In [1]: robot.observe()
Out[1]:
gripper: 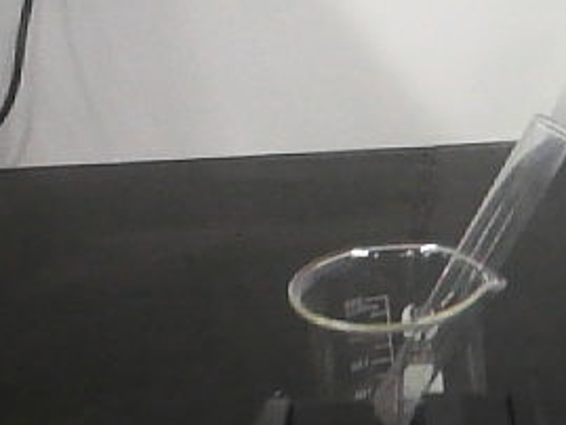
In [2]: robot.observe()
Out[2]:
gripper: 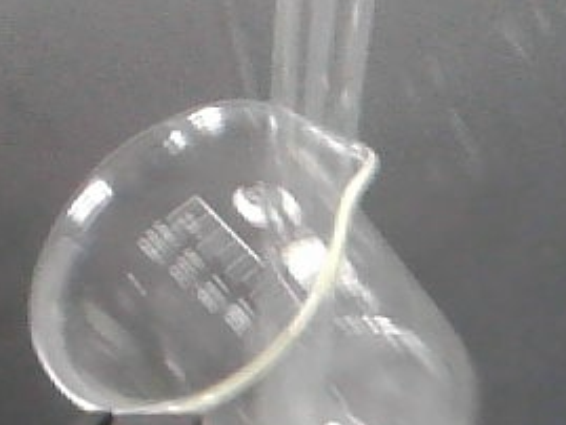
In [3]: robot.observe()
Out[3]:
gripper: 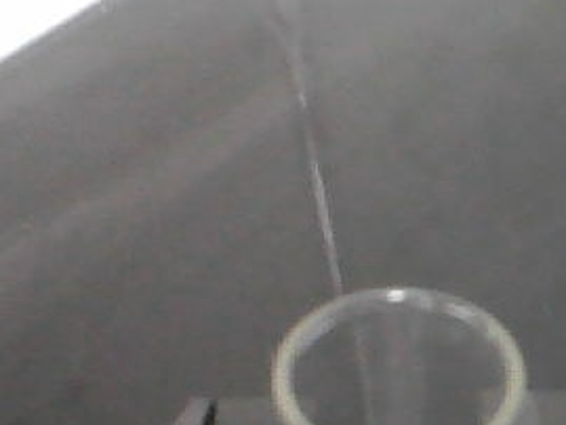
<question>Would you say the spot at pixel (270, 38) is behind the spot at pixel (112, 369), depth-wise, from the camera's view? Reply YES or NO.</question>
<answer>YES</answer>
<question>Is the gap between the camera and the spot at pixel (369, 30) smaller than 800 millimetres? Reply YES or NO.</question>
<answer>YES</answer>
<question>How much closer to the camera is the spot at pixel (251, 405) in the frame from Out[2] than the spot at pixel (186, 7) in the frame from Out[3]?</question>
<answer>333 millimetres</answer>
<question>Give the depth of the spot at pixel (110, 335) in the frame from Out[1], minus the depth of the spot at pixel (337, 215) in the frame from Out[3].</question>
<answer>237 millimetres</answer>
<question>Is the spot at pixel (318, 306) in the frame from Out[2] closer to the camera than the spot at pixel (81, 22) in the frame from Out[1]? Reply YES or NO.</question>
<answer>YES</answer>
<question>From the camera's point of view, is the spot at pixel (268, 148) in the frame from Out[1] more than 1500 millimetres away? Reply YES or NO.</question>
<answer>NO</answer>
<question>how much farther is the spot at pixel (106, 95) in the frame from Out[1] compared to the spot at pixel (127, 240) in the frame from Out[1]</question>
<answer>Approximately 165 millimetres</answer>
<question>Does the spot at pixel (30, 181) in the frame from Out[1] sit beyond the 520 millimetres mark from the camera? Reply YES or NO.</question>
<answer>YES</answer>
